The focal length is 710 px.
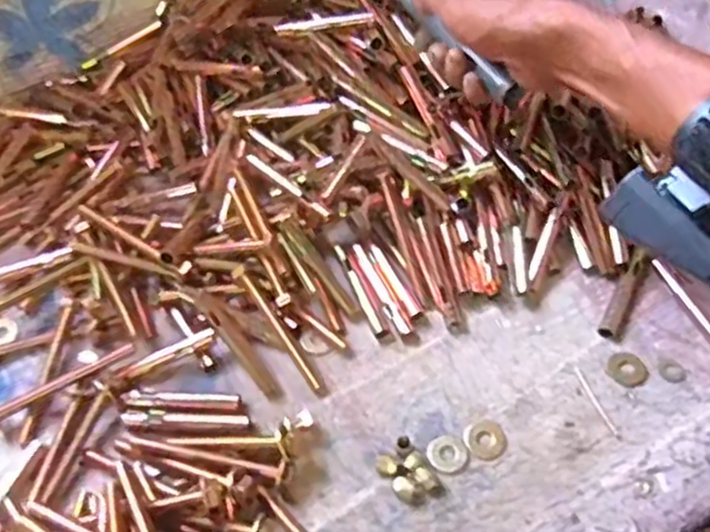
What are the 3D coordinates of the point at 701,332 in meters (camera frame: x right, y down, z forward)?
(0.241, 0.046, 0.493)

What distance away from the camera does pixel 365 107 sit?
559mm

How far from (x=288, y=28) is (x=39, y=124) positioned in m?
0.243

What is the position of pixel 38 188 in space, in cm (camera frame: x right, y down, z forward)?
(-27.2, -6.7, 60.8)

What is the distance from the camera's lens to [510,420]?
1.522 ft

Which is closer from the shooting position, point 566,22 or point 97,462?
point 566,22

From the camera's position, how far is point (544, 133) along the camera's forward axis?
0.558 meters

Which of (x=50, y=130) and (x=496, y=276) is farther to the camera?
(x=50, y=130)

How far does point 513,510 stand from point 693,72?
0.875 feet

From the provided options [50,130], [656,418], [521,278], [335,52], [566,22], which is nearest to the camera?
[566,22]

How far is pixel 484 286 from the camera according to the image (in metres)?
0.518

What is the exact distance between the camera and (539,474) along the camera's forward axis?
17.39 inches

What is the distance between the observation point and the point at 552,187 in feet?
1.793

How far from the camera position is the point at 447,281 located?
516mm

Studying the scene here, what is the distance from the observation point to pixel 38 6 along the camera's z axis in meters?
0.633

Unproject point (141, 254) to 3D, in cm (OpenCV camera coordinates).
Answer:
(-15.9, -0.9, 52.8)

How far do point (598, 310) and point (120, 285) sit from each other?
351 millimetres

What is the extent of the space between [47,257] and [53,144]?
13.8cm

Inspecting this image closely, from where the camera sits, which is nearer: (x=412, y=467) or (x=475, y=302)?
(x=412, y=467)

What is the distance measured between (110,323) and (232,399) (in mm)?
118

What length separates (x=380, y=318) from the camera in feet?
1.678

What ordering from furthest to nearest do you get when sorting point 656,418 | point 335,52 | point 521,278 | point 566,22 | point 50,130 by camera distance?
point 50,130, point 335,52, point 521,278, point 656,418, point 566,22

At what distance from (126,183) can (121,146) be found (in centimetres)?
3.2
